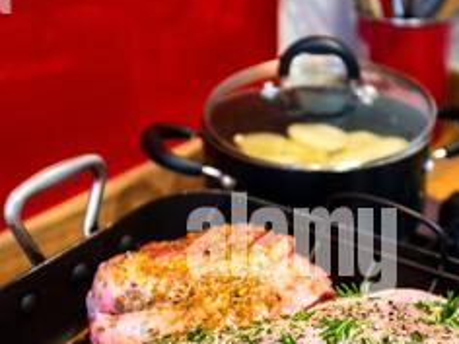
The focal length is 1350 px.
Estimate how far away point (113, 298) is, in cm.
113.4
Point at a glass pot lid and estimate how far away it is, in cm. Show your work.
Pixel: (319, 109)
Edges: (205, 109), (434, 113)
Span in pixels = sqrt((434 - 205)^2 + (113 - 109)^2) = 229 px
Physical span ≈ 23.0 cm
Depth = focal length * physical span / span in pixels = 1350 * 23.0 / 229 = 135.6 cm
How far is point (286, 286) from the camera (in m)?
1.144
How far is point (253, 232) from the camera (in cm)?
118.2
